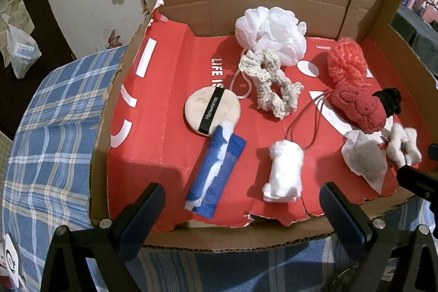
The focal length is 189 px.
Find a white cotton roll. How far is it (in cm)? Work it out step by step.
Location: (284, 173)
Edges: (281, 202), (285, 139)
Size in the image = sqrt((285 - 281)^2 + (202 - 139)^2) = 63 px
Actual size: about 4.8 cm
Depth = focal length * actual size / size in the image = 189 * 4.8 / 63 = 14.4 cm
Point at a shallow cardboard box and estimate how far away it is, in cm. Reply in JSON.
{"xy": [271, 0], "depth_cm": 20.9}
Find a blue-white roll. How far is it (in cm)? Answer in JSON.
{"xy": [215, 169], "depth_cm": 13.8}
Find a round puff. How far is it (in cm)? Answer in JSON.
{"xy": [212, 110], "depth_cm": 17.3}
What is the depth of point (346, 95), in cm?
17.6
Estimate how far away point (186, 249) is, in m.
0.09
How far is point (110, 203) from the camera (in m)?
0.09
